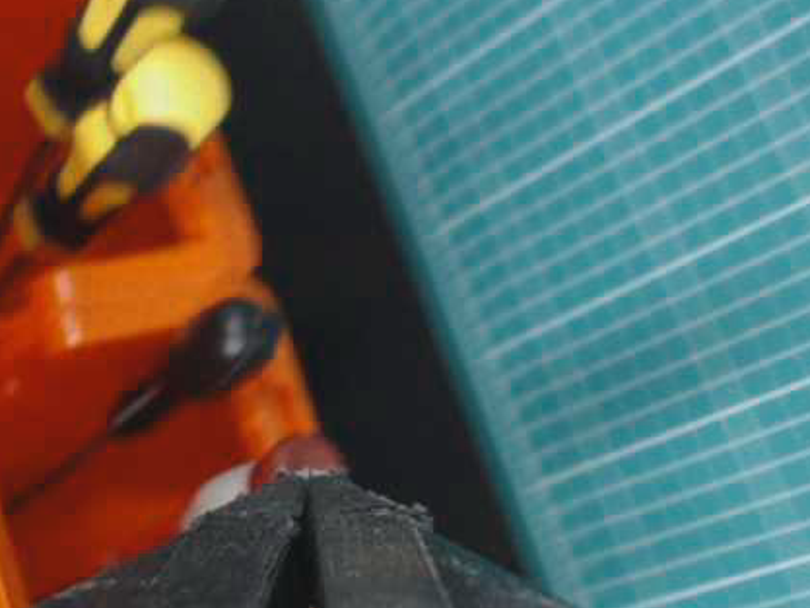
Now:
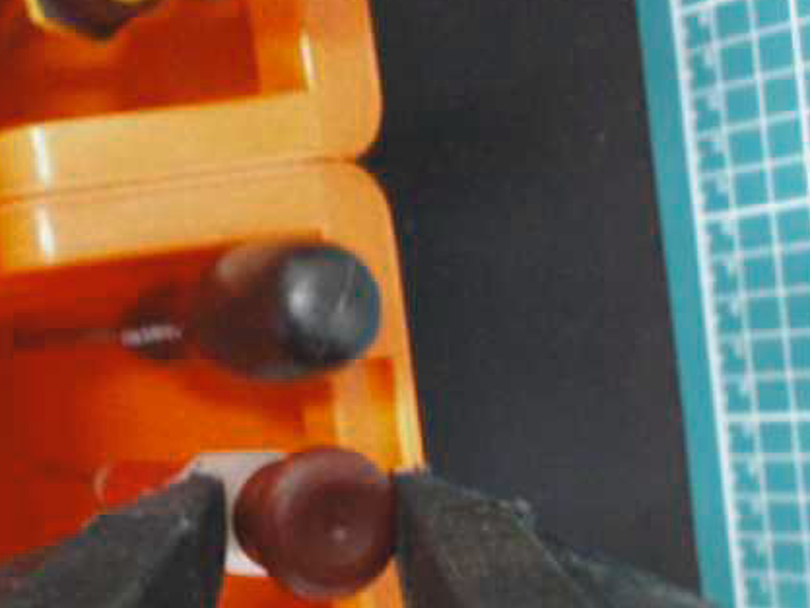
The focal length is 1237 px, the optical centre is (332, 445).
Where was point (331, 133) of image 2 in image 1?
[229, 261]
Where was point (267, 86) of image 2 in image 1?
[186, 243]
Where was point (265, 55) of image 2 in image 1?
[181, 227]
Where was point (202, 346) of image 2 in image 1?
[176, 389]
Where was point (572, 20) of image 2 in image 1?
[368, 246]
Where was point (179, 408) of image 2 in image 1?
[140, 514]
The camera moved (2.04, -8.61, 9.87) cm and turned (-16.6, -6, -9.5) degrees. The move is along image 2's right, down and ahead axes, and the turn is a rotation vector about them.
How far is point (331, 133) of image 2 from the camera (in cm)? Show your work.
In image 1: (229, 261)
Lens distortion: small
With the camera's turn undone = (229, 261) rotated by (16.6, 6, 9.5) degrees = (422, -136)
Parallax in y = -136 - 133 = -269 px
Pixels from centre = -136 - 445 = -581 px
Depth = (focal length · move down - pixels from centre · move ahead) / parallax = (1237 · (-8.61) - (-581) · 9.87) / (-269) = (-10650.57 - (-5734.47)) / (-269) = -4916.1 / (-269) = 18.3 cm
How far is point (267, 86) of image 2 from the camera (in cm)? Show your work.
In image 1: (186, 243)
Lens distortion: small
With the camera's turn undone = (186, 243) rotated by (16.6, 6, 9.5) degrees = (379, -164)
Parallax in y = -164 - 86 = -250 px
Pixels from centre = -164 - 445 = -609 px
Depth = (focal length · move down - pixels from centre · move ahead) / parallax = (1237 · (-8.61) - (-609) · 9.87) / (-250) = (-10650.57 - (-6010.83)) / (-250) = -4639.74 / (-250) = 18.6 cm
